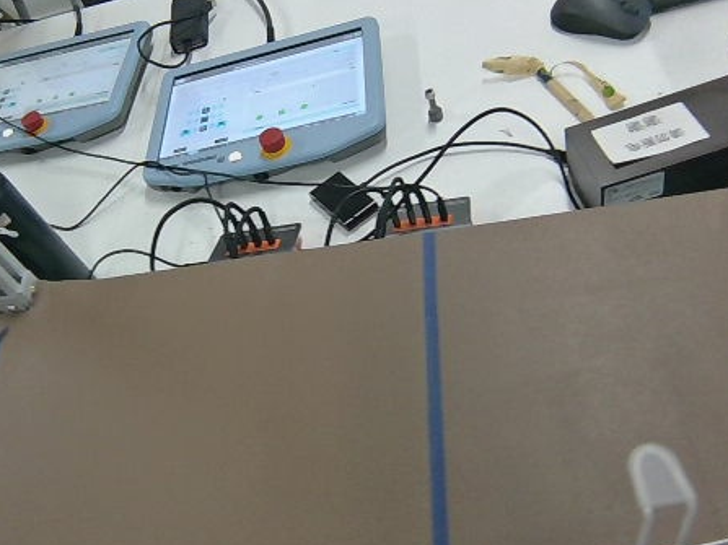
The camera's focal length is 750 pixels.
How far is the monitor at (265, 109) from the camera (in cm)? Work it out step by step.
True size ≈ 29.3 cm
Edge pixels: (150, 138), (381, 81)
Size in pixels = √((381 - 150)² + (138 - 81)²) = 238 px
Distance = focal length · true size / size in pixels = 750 · 29.3 / 238 = 92.3 cm
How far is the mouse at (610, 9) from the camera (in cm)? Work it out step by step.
True size ≈ 9.9 cm
Edge pixels: (555, 1), (649, 15)
Size in pixels = √((649 - 555)² + (15 - 1)²) = 95 px
Distance = focal length · true size / size in pixels = 750 · 9.9 / 95 = 78.2 cm
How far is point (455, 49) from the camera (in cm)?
89.9
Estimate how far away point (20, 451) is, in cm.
60.8
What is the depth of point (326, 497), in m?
0.502
